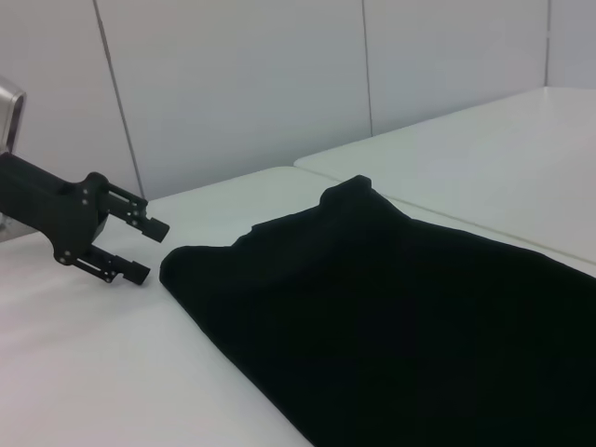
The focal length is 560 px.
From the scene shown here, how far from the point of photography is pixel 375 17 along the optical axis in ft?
2.934

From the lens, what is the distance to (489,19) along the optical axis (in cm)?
99.4

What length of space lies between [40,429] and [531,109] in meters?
0.880

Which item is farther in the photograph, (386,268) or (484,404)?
(386,268)

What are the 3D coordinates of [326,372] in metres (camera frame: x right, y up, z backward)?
(0.015, -0.094, -0.362)

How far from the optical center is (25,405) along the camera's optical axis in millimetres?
370

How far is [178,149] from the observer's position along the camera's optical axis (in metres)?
0.814

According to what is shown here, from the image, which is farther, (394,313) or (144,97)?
(144,97)

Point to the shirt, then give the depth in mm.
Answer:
(391, 308), 425 mm

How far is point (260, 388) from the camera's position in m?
0.355

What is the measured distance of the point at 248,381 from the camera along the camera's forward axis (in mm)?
365

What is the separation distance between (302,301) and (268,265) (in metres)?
0.072

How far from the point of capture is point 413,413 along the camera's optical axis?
1.044ft

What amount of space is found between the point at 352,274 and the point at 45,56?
1.627 ft

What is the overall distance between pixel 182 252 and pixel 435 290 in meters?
0.245

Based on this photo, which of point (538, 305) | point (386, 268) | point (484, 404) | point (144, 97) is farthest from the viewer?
point (144, 97)

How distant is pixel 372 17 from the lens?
2.926 ft

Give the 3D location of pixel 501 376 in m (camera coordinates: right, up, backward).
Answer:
(0.118, -0.090, -0.339)
